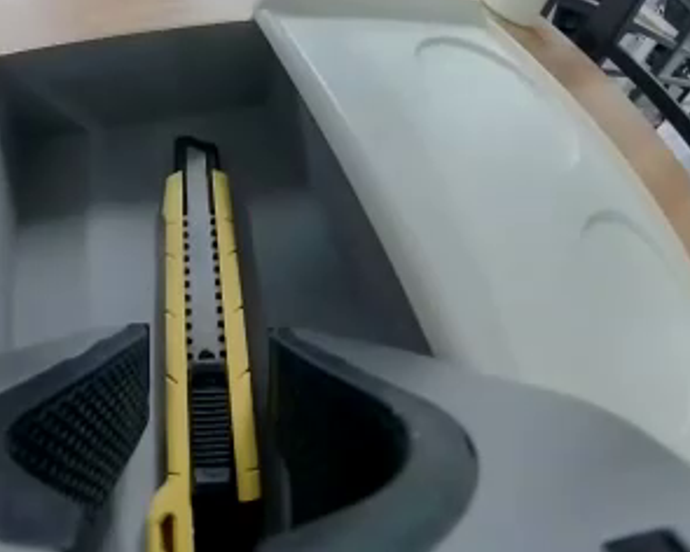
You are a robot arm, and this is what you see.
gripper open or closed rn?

It's partly open, with the fingers on either side of the knife.

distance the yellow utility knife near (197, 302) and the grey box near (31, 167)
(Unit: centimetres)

approximately 10.1 centimeters

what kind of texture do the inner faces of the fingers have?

They have a black, bumpy grid-like texture.

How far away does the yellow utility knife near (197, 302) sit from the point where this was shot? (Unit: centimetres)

approximately 12.1 centimeters

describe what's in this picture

A gripper's two dark fingers sit either side of a yellow and black utility knife over a grey bin, with a white tray-like piece to the right and a wooden surface around them.

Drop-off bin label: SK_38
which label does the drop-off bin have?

The drop-off bin label is SK_38.

